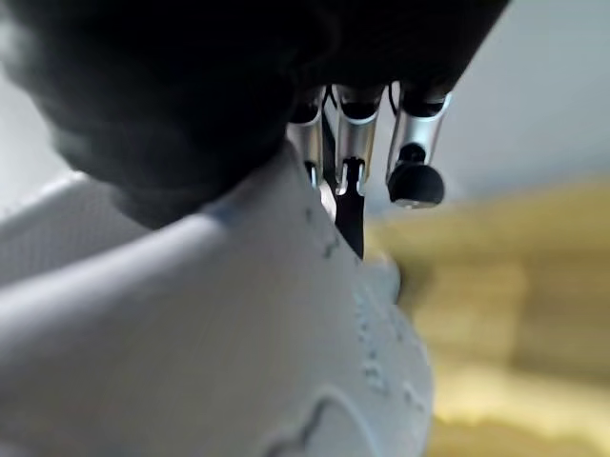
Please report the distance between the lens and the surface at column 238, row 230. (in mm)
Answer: about 61 mm
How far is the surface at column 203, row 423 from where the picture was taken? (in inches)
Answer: about 2.0 in
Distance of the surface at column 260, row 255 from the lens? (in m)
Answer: about 0.063 m
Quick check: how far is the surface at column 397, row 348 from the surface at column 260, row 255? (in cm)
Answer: about 6.0 cm
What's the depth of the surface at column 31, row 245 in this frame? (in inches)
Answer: about 2.5 in
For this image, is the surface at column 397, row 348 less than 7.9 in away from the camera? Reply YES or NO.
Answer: YES
